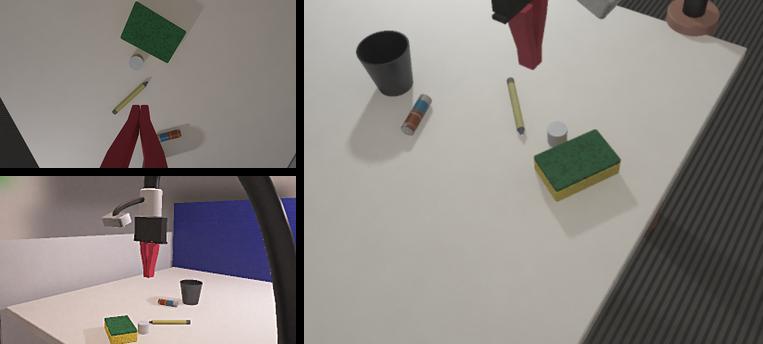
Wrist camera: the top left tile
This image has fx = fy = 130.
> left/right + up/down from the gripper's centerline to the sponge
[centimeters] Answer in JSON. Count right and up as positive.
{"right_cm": 1.7, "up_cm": 8.9}
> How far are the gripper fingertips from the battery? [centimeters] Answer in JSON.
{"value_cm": 22.3}
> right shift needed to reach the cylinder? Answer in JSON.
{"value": false}
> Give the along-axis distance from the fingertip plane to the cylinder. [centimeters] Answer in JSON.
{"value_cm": 12.0}
